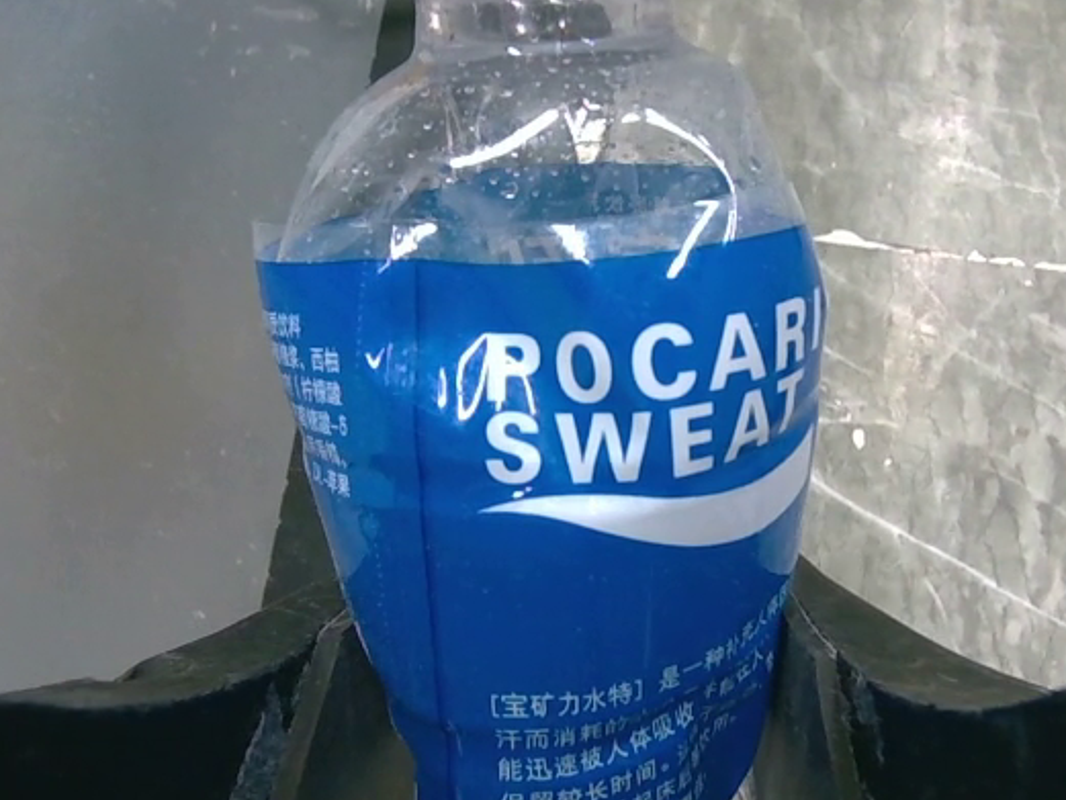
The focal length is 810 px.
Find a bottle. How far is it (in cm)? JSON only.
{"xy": [545, 287], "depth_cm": 6.3}
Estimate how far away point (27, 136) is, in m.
0.42
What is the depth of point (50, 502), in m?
0.39
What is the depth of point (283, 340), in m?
0.07
